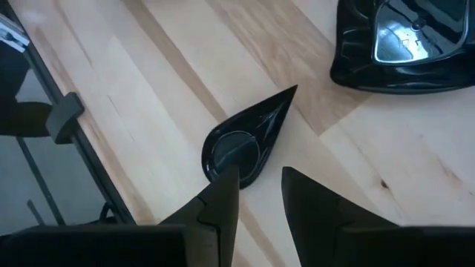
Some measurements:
The left/right gap between the gripper fingers and the black teardrop plate located at <240, 142> measures 0.9 cm to the left.
